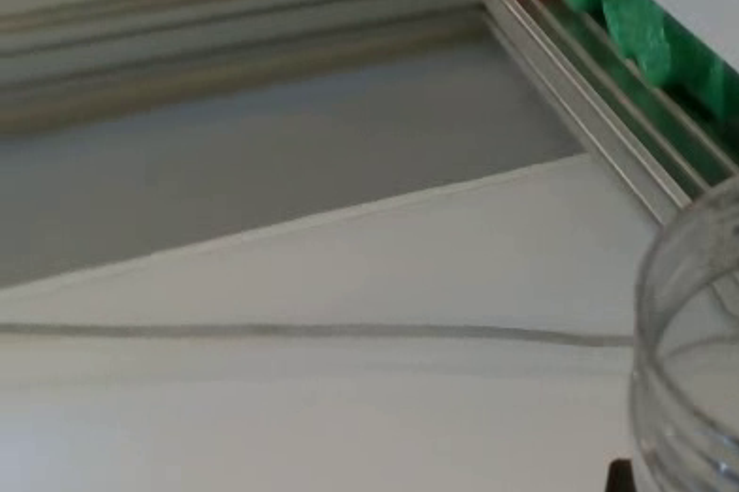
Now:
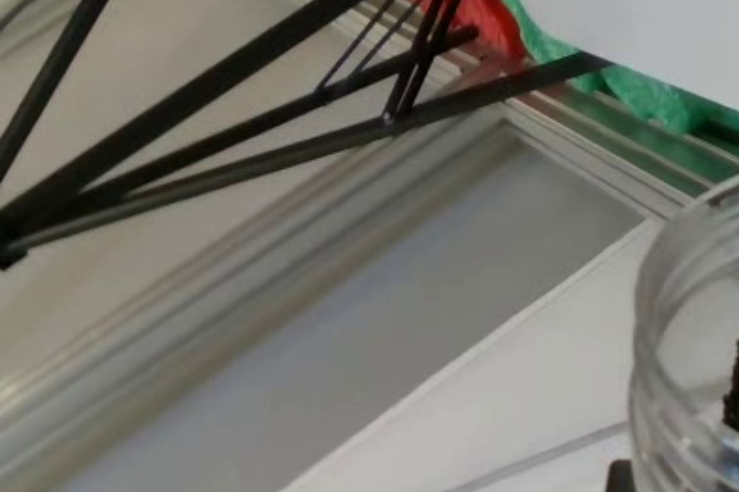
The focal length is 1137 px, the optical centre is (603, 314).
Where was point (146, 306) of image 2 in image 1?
[47, 25]
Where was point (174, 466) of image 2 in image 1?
[14, 195]
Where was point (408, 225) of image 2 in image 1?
[347, 62]
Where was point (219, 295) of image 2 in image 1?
[127, 46]
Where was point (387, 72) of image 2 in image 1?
out of view
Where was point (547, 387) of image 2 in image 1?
[431, 269]
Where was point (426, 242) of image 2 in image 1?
[359, 86]
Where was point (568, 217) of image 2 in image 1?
[509, 121]
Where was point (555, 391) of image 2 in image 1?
[437, 275]
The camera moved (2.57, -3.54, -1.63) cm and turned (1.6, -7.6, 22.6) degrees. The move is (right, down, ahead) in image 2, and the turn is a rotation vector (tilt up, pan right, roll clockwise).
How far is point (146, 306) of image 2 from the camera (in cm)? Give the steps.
Match in image 1: (47, 25)
Lens distortion: small
Without the rotation = (47, 25) rotated by (-1.6, 7.6, -22.6) degrees = (165, 266)
Parallax in y = 266 - 306 = -40 px
Pixels from centre = 266 - 314 = -48 px
Depth = (focal length × move down - pixels from centre × move ahead) / parallax = (1137 × (-3.54) - (-48) × (-1.63)) / (-40) = (-4024.98 - 78.24) / (-40) = -4103.22 / (-40) = 102.6 cm
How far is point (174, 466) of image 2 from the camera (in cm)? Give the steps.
Match in image 1: (14, 195)
Lens distortion: too large to triangulate
Depth ≈ 94.3 cm
